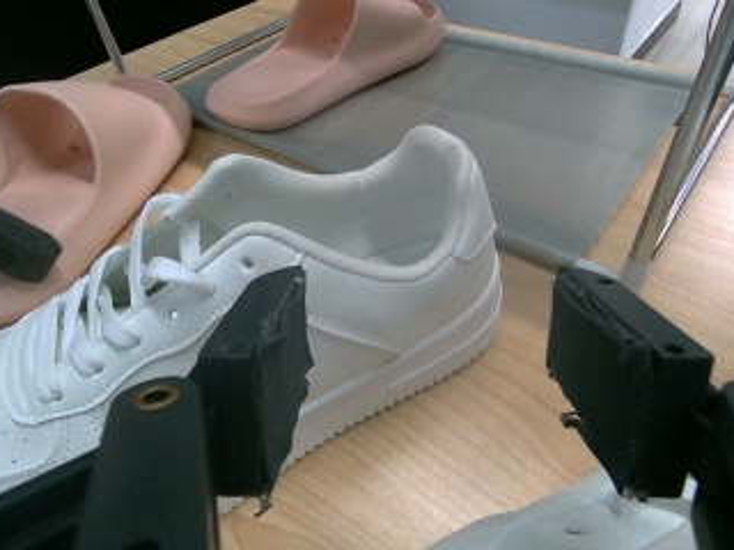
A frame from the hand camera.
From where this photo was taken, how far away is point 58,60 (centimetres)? It's 88.2 centimetres away.
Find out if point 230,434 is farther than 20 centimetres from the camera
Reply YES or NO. NO
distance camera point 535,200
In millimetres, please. It's about 321 millimetres away.
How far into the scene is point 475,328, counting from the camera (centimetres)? About 22.8 centimetres.
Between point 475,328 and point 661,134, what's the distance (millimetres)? Approximately 248 millimetres.
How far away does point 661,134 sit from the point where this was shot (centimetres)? Point 661,134 sits about 35.8 centimetres away.
